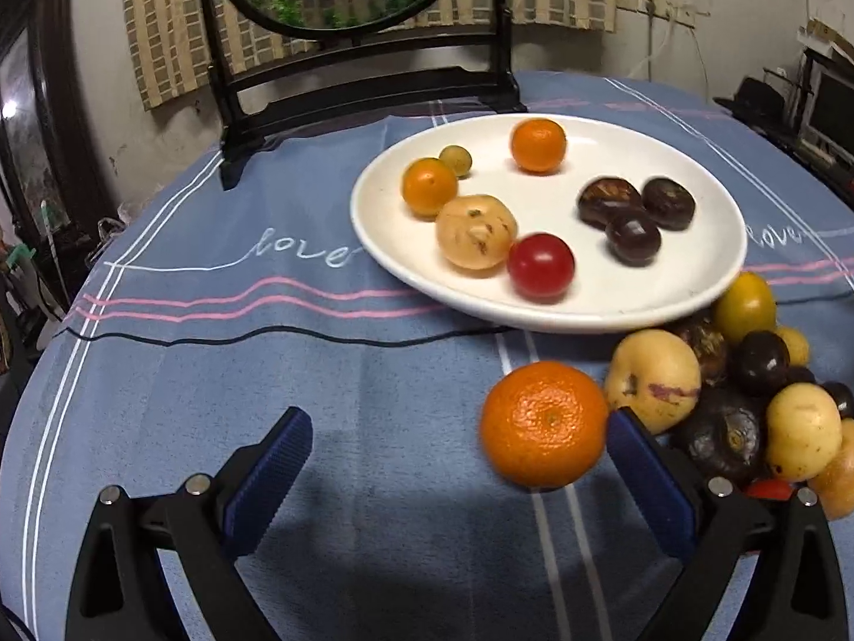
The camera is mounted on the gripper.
<question>Measure how far the red tomato at 539,260 and the tan fruit at 654,377 are from each other. Report lengths in m.</question>
<answer>about 0.073 m</answer>
<question>Determine the physical width of the red tomato at 539,260. Report lengths in m.</question>
<answer>about 0.031 m</answer>
